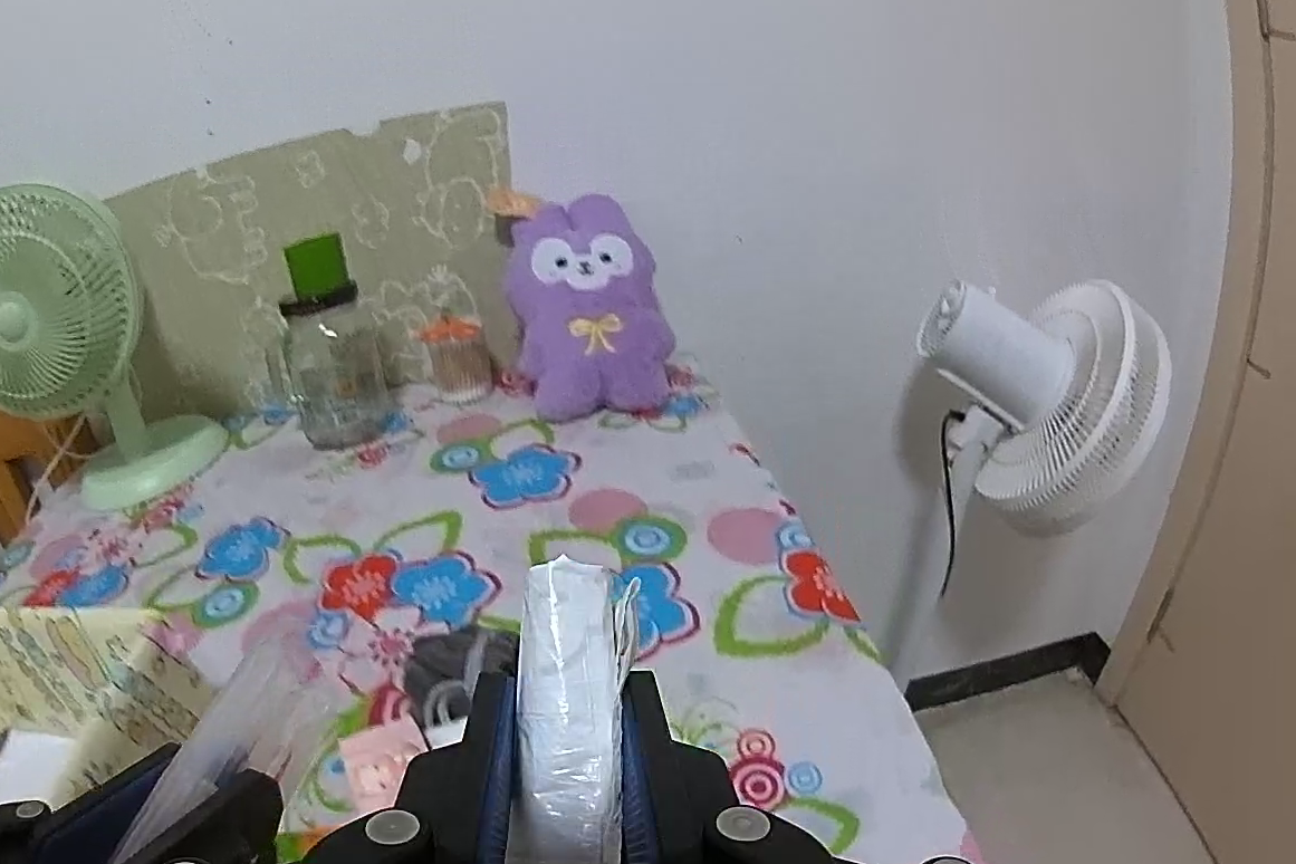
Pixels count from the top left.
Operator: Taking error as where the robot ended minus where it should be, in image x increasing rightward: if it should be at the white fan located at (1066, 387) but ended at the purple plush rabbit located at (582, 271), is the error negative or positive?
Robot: negative
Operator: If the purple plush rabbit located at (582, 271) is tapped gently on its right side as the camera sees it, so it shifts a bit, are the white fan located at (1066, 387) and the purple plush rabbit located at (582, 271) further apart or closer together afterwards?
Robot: further apart
